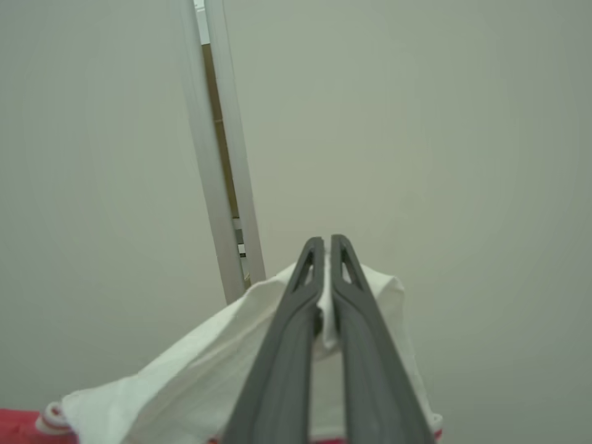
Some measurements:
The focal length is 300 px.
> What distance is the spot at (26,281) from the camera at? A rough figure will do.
62 cm
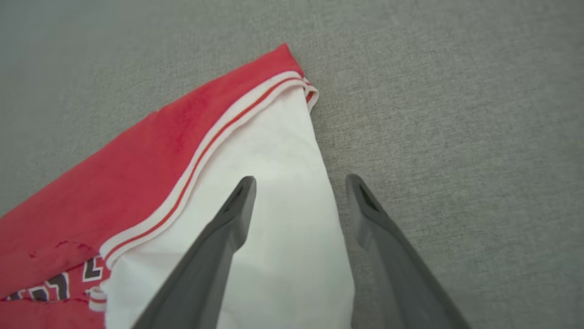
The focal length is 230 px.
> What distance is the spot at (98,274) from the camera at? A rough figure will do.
16 cm
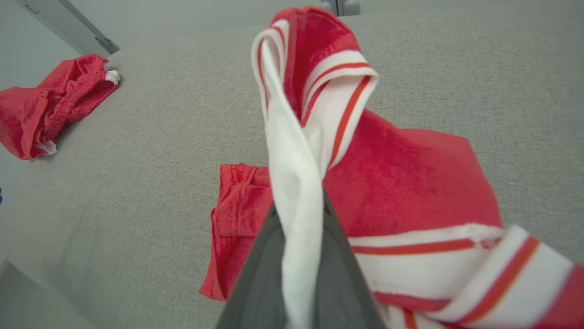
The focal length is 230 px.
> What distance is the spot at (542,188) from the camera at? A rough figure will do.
17 cm
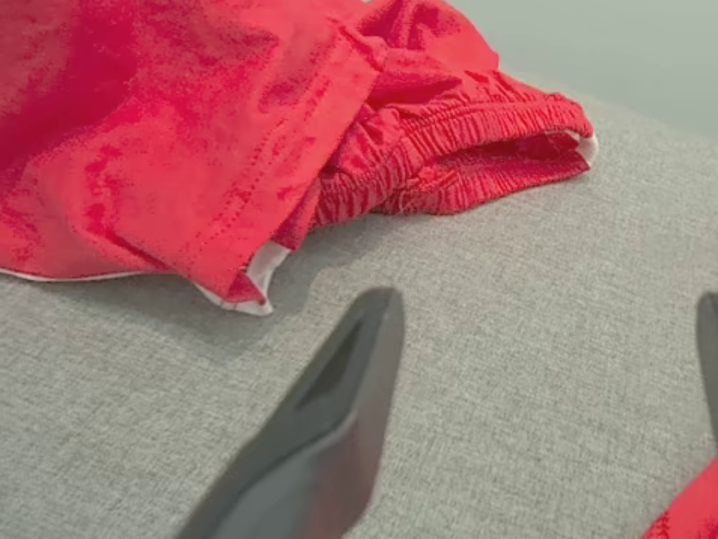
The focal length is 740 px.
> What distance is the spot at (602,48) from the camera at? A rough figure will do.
70 cm
